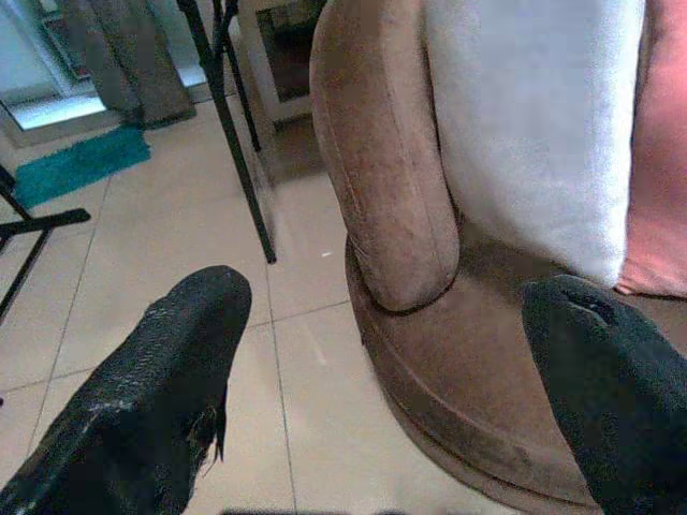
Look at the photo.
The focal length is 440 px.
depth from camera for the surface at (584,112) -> Looks like 367mm.
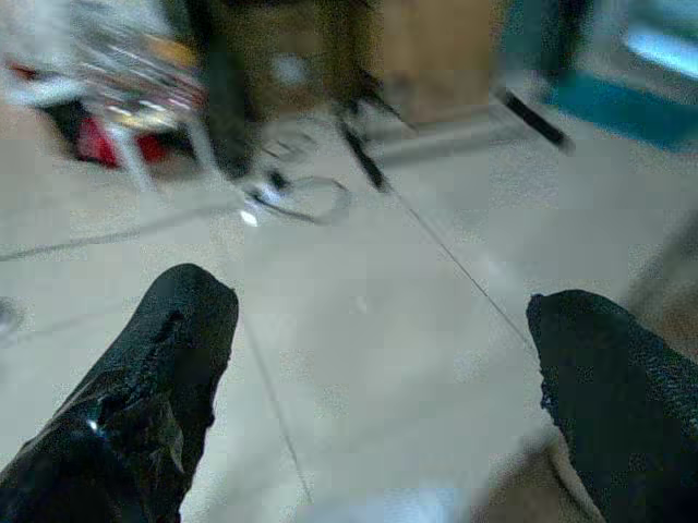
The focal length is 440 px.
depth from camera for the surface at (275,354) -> Looks like 904mm.
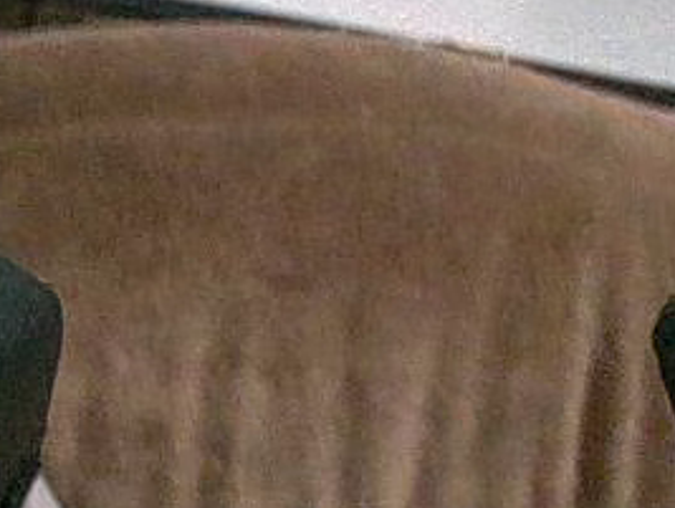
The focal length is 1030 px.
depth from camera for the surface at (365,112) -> Looks like 444mm.
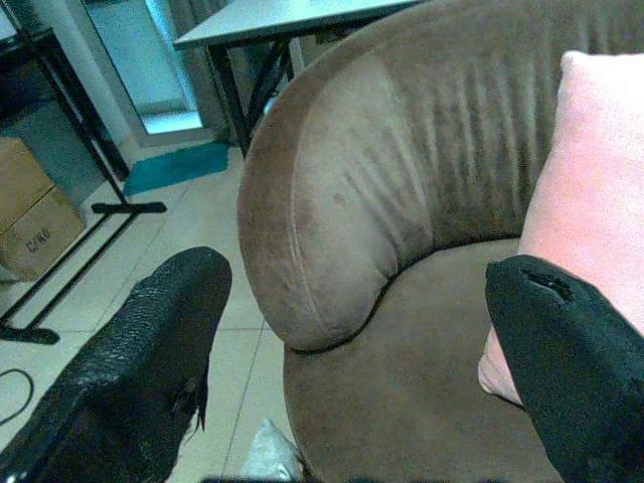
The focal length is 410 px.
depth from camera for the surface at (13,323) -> Looks like 1185mm.
